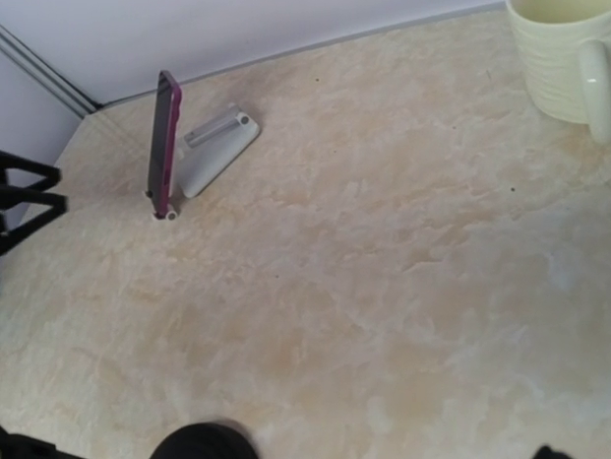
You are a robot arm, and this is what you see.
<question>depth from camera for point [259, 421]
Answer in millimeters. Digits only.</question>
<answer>338</answer>
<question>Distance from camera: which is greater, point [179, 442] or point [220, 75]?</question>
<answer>point [220, 75]</answer>
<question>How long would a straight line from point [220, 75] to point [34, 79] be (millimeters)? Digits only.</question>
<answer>479</answer>
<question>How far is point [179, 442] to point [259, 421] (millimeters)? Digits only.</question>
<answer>65</answer>
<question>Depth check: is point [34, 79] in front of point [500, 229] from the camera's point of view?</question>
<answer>no</answer>
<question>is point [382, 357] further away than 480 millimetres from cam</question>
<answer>no</answer>
